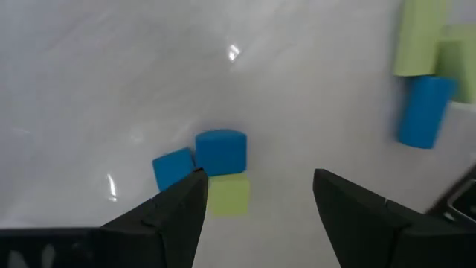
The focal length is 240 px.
### so is the yellow-green block seen at x=228, y=195 left of the tool tip or what
yes

### How deep is the yellow-green block seen at x=228, y=195 relative to the fingertips, in the gripper's pointing direction? No need to be exact. Don't use digits.
fifty-seven millimetres

